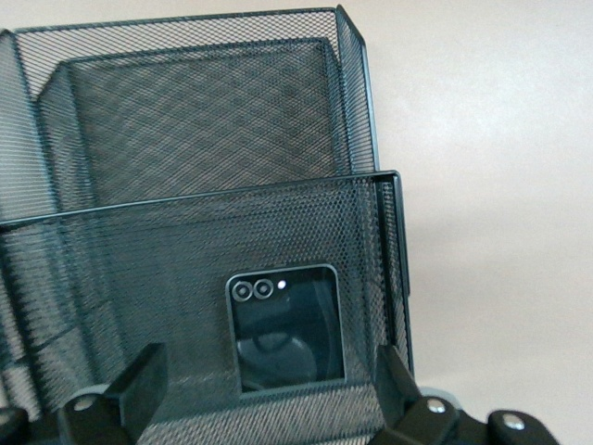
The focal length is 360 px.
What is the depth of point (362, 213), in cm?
28.2
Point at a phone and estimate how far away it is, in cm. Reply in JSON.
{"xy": [283, 310], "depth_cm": 22.9}
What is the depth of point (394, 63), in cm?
36.0
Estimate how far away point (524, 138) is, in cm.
38.6
